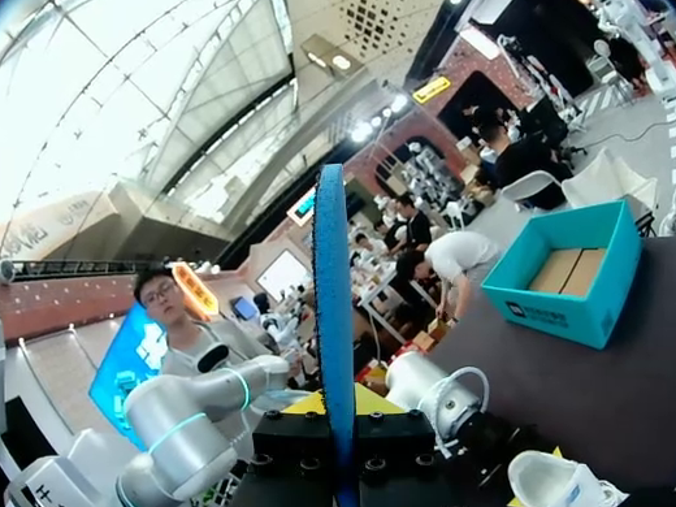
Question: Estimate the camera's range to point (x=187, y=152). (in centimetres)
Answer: approximately 499.3 cm

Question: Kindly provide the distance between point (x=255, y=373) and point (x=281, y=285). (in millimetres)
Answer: approximately 6892 mm

